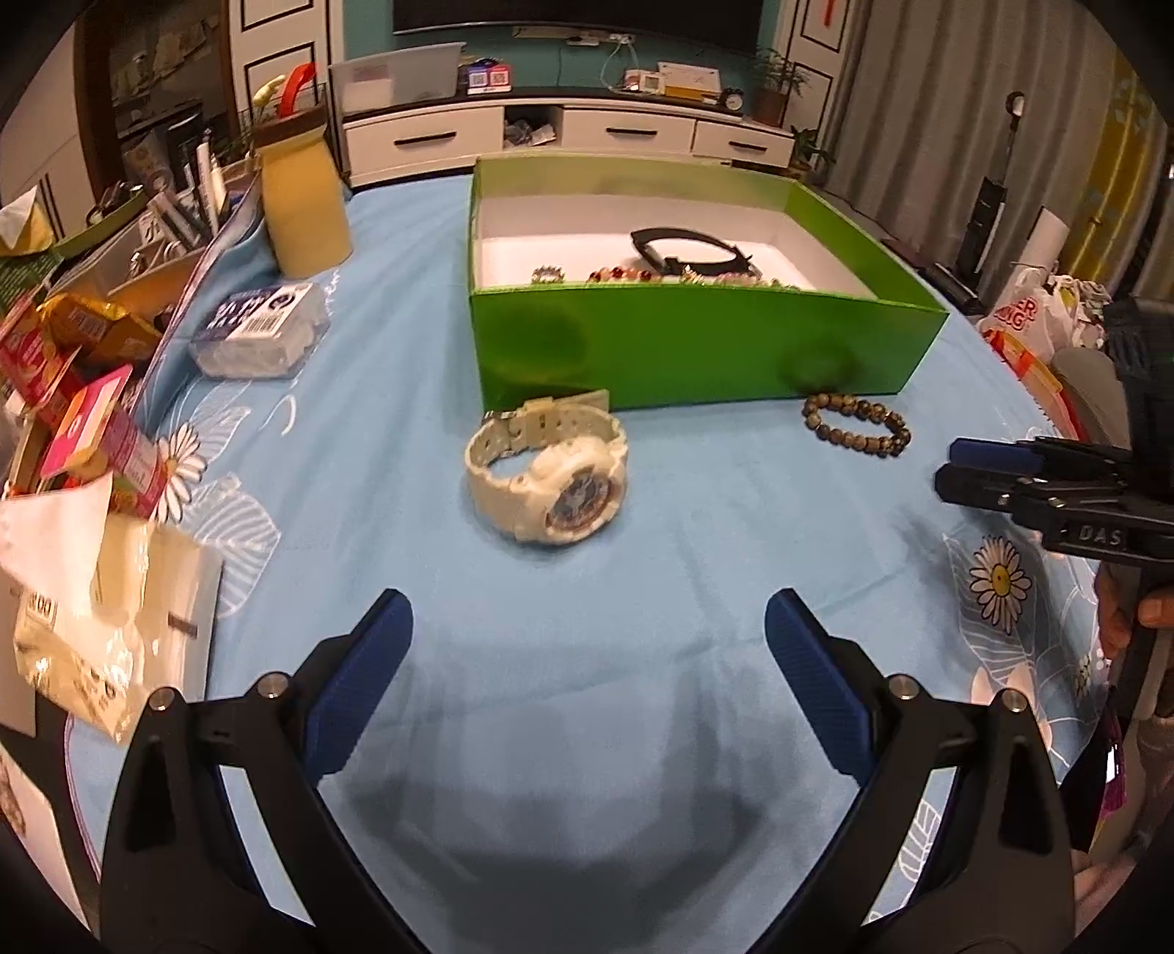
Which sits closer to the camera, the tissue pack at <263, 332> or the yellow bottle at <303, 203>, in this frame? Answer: the tissue pack
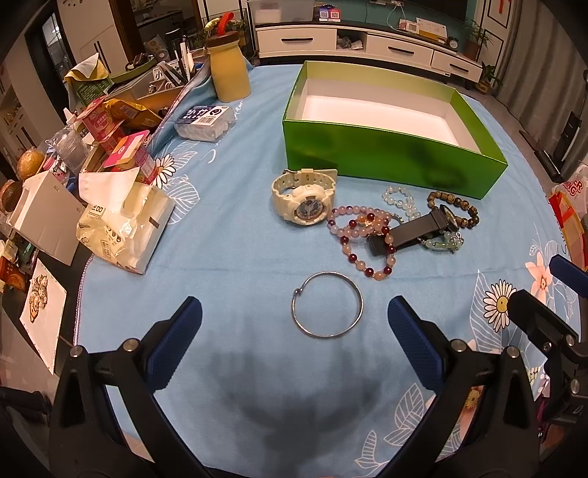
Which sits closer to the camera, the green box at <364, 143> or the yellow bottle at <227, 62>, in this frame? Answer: the green box
